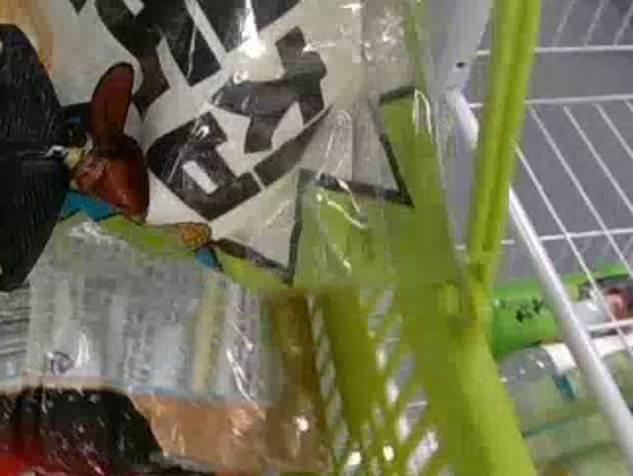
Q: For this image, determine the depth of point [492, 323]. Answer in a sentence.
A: Along the camera's viewing axis, point [492, 323] is 0.653 m out.
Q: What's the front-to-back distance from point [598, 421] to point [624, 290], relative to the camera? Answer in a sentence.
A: The camera's distance to point [624, 290] is greater than its distance to point [598, 421] by 0.095 m.
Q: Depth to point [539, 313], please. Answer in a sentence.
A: The distance between the lens and point [539, 313] is 0.651 m.
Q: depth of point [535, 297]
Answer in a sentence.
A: The distance from the camera to point [535, 297] is 0.657 m.
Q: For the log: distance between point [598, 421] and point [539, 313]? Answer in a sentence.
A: A straight line from point [598, 421] to point [539, 313] would be 0.105 m long.
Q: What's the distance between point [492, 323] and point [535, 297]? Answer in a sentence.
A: Taking depth into account, point [492, 323] and point [535, 297] are 0.043 m apart.
